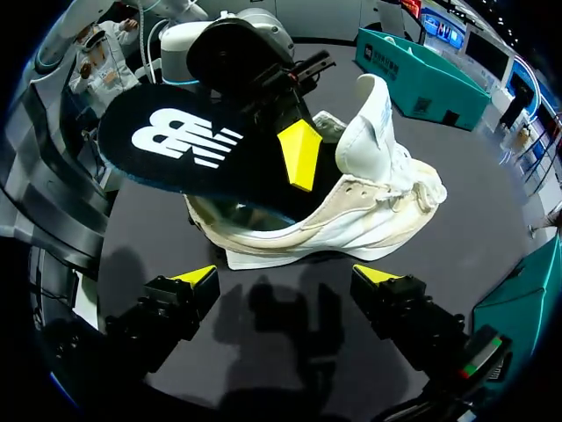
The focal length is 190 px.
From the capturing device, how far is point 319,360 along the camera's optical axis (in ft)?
0.47

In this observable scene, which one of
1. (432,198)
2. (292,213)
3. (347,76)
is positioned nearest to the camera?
(292,213)

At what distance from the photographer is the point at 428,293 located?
159 mm

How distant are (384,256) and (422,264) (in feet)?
0.20

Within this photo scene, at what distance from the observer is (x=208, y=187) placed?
7.3cm

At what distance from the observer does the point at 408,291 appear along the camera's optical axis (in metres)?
0.07

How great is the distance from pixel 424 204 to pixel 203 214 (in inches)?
8.10

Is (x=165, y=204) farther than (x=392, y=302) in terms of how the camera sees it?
Yes

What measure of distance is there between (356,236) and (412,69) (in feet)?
1.23

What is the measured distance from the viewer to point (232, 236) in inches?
5.10

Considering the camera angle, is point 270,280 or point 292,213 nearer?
point 292,213

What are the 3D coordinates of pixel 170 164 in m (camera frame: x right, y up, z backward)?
(-0.043, 0.015, -0.061)

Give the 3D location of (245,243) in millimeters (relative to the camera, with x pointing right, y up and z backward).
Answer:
(-27, -30, -132)

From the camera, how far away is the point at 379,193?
12.0 cm

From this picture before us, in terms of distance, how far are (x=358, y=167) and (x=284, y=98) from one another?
0.08 m

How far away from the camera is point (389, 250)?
17.4 cm

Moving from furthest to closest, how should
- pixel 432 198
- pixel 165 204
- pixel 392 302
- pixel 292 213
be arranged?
pixel 165 204
pixel 432 198
pixel 292 213
pixel 392 302

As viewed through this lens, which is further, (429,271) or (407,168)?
(429,271)

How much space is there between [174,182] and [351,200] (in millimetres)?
101

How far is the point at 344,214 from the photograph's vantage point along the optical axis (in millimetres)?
121

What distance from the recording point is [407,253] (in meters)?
0.19

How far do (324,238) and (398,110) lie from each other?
389 mm

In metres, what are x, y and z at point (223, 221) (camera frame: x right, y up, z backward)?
(-0.042, -0.013, -0.126)
